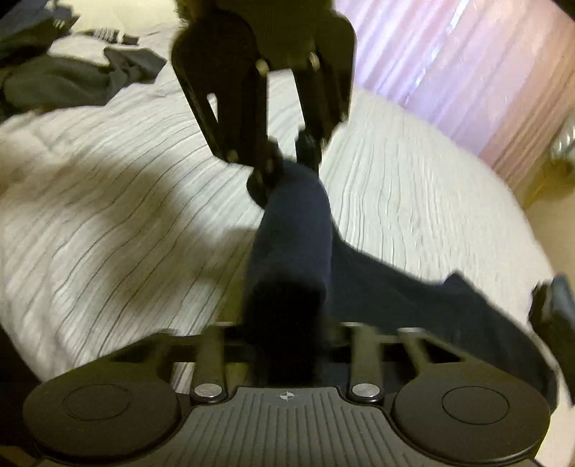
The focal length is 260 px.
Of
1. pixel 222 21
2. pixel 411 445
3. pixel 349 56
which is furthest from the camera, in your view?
pixel 349 56

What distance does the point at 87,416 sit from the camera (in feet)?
0.14

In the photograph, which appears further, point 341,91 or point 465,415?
point 341,91

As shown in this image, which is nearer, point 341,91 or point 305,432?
point 305,432

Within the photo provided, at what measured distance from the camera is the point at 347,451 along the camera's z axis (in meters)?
0.04

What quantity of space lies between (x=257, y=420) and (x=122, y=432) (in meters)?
0.03

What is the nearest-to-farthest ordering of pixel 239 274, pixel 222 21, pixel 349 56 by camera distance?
pixel 222 21, pixel 349 56, pixel 239 274

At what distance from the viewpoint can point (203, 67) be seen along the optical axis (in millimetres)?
132

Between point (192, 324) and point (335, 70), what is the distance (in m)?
0.23

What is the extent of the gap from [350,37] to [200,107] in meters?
0.12

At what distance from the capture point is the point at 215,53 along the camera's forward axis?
0.13m

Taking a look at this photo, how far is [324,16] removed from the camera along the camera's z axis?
131mm

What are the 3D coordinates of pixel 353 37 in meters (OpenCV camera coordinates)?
(0.052, -0.155, 0.151)

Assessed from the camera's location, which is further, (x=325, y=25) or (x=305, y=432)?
(x=325, y=25)

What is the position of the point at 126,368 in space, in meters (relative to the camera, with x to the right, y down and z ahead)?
(-0.044, 0.034, 0.062)

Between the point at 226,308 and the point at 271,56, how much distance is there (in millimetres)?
199

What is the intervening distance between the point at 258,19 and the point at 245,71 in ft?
0.12

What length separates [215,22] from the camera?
112mm

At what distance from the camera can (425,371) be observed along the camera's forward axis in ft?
0.20

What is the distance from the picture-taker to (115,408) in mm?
46

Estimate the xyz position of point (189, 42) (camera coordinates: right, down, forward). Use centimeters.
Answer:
(-5.4, -12.0, 11.7)

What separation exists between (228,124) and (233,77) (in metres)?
0.03

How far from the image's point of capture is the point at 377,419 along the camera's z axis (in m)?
0.05
